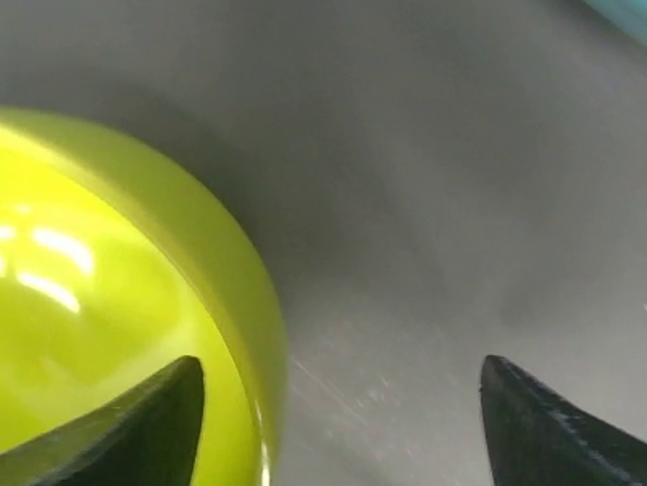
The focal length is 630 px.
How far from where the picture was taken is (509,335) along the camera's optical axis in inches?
6.11

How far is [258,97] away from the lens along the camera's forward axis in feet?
0.492

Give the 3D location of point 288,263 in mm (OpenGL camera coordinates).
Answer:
(-9, -6, -164)

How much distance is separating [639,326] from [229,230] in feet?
0.323

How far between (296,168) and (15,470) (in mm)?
92

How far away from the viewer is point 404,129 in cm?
14.3

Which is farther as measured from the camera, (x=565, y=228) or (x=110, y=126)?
(x=110, y=126)

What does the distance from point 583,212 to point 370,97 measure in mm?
54

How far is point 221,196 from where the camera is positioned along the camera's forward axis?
0.162 m

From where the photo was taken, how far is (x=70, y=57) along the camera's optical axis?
0.522 ft

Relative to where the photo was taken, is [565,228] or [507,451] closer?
[507,451]

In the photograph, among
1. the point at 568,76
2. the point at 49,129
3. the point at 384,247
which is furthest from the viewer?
the point at 384,247

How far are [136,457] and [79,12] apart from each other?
0.350 feet

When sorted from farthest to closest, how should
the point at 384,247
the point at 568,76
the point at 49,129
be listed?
1. the point at 384,247
2. the point at 568,76
3. the point at 49,129

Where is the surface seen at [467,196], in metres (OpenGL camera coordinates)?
(0.033, 0.011, -0.145)

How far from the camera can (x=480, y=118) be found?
138mm

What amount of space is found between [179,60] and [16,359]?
8.7 centimetres

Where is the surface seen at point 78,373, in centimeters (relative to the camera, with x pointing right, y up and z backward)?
(-6.5, -3.5, -16.9)

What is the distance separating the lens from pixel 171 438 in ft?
0.391

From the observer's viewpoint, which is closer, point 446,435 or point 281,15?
point 281,15

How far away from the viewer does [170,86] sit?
0.509 ft

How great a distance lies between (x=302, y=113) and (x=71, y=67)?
59 mm

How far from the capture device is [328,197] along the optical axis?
0.155 m
